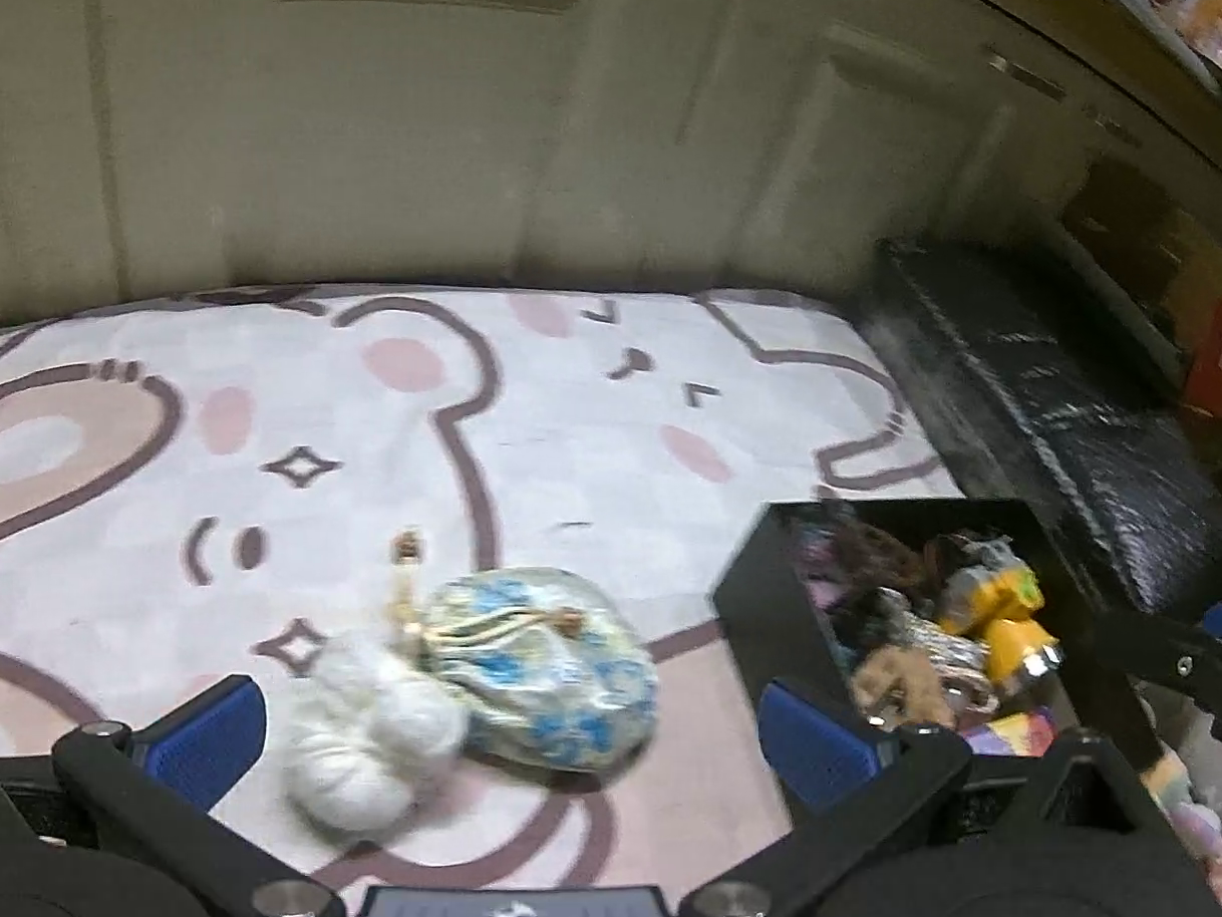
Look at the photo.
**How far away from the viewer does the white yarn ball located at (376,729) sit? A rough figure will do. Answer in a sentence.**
The estimated depth of the white yarn ball located at (376,729) from the camera is 24 centimetres.

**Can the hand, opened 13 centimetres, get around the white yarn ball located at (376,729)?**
Yep

